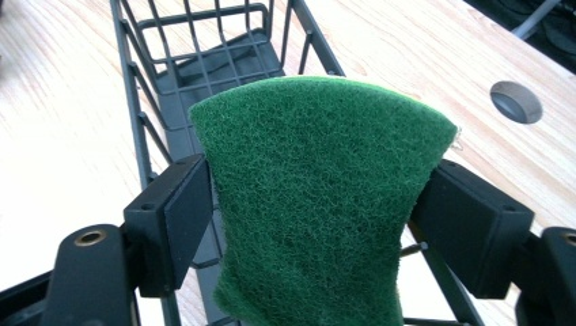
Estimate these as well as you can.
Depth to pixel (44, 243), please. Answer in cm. 18.2 centimeters
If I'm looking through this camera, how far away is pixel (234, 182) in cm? 8.8 centimeters
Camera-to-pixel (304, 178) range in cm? 8.4 centimeters
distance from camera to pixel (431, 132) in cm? 8.1 centimeters
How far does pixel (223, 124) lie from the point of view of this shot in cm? 8.5 centimeters
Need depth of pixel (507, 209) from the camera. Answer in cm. 6.5 centimeters
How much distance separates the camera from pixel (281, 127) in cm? 8.3 centimeters
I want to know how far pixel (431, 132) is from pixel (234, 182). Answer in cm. 5.7 centimeters
